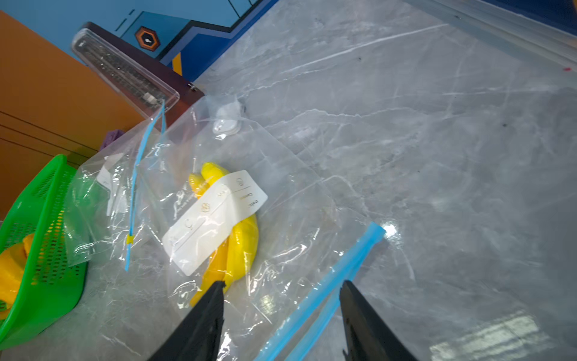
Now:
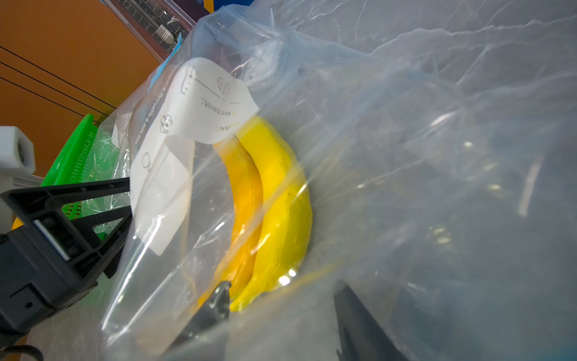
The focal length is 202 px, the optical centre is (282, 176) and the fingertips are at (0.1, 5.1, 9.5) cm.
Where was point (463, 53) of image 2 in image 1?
[332, 126]
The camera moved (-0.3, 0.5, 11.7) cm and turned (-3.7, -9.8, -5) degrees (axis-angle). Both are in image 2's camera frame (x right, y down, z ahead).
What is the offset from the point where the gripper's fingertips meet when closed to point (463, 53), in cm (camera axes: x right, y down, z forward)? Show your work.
In image 1: (332, 126)
Lens distortion: small
Without the rotation = (332, 126) rotated by (3.7, 9.8, 5) degrees = (377, 115)
Shift in x = 377 - 463 = -86 px
Pixels from centre = 377 - 282 = 95 px
Depth = (focal length * move right - pixels from centre * move ahead) / shift = (202 * (-0.3) - 95 * 11.7) / (-86) = (-60.6 - 1111.5) / (-86) = -1172.1 / (-86) = 13.6 cm
Right of the camera: about 12.3 cm
Down from the camera: about -7.7 cm
From the fingertips = (right, down, depth) - fingertips = (12.3, -7.7, 13.6) - (0.1, 5.1, 9.5) = (12.2, -12.8, 4.1) cm
Would closing now pinch that exact spot? no
